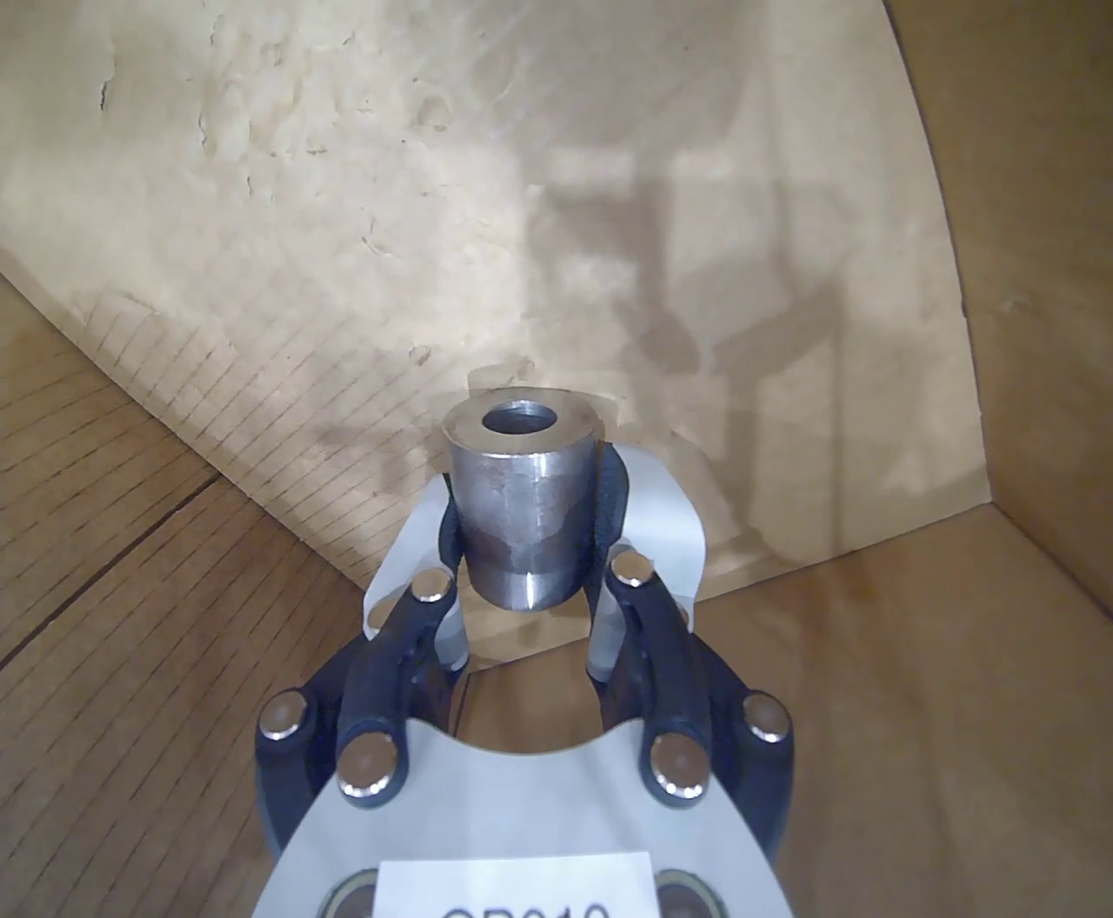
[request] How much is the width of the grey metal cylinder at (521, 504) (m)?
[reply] 0.03
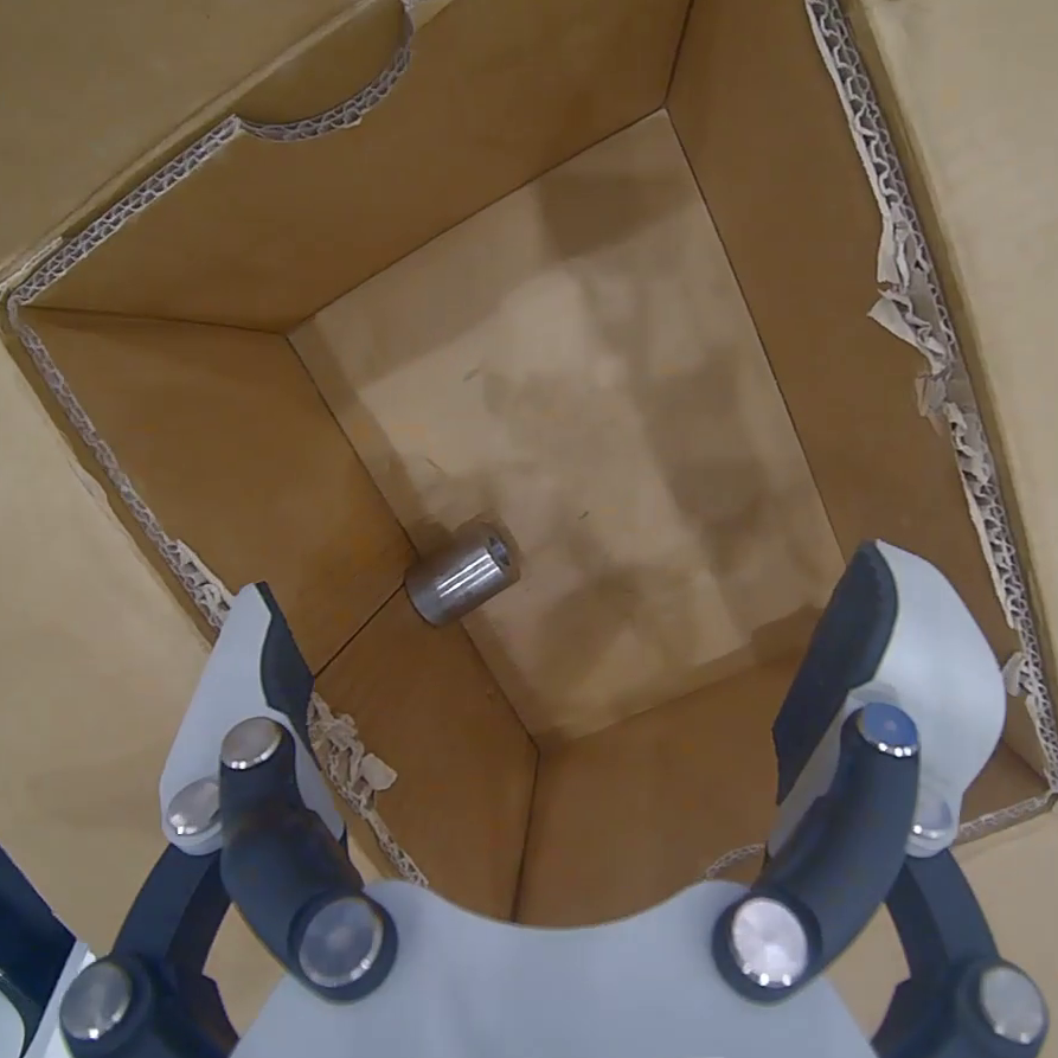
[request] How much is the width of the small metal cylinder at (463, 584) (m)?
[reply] 0.04
